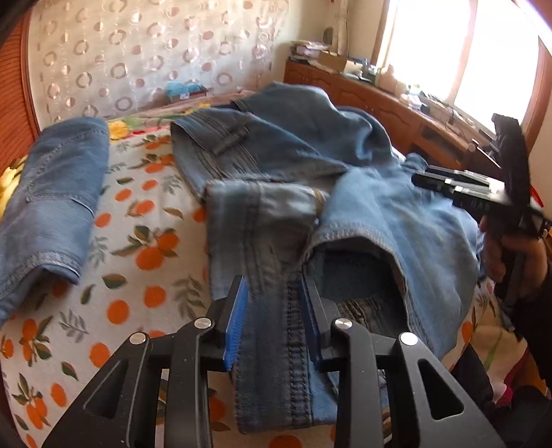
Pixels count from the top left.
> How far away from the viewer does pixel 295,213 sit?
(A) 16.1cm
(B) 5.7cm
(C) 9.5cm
(A) 16.1cm
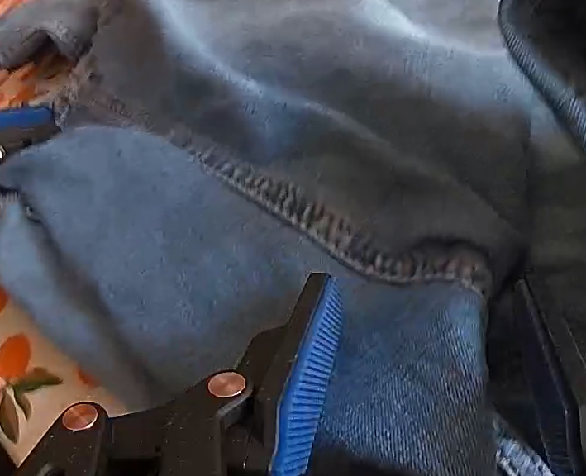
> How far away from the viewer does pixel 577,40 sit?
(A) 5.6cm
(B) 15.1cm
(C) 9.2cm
(C) 9.2cm
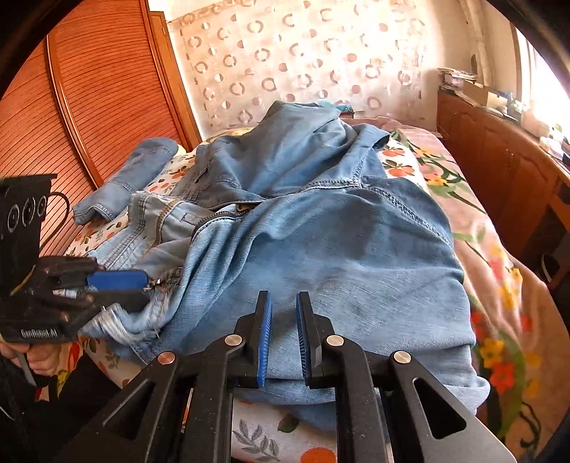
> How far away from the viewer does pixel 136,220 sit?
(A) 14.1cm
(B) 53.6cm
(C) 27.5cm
(C) 27.5cm
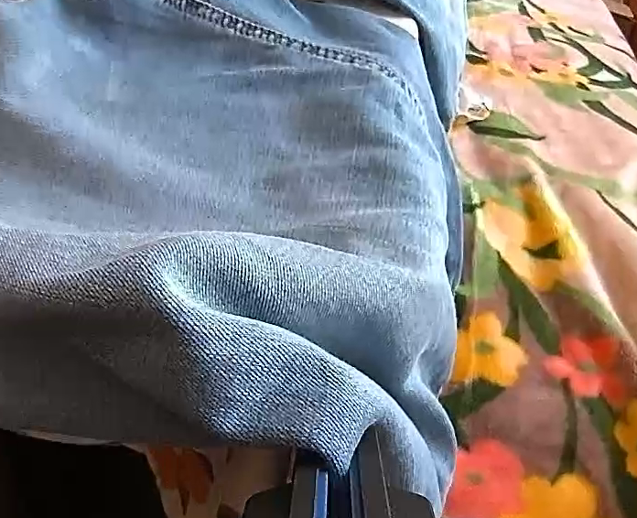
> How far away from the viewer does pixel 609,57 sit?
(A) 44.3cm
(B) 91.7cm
(B) 91.7cm
